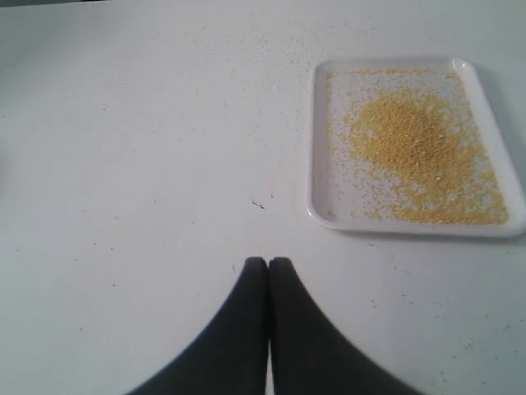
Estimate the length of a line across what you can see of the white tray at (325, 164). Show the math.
Actual span ≈ 19.4 cm
Edge pixels: (311, 142), (506, 149)
Apparent span = √((506 − 311)² + (149 − 142)²) = 195 px
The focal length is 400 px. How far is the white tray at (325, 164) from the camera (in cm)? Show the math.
Distance from the camera = focal length × actual span ÷ apparent span = 400 × 19.4 ÷ 195 = 39.8 cm
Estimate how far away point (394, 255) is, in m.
0.35
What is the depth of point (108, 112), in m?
0.51
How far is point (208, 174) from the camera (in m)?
0.43
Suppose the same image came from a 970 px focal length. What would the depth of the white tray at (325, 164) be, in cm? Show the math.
Distance from the camera = focal length × actual span ÷ apparent span = 970 × 19.4 ÷ 195 = 96.5 cm
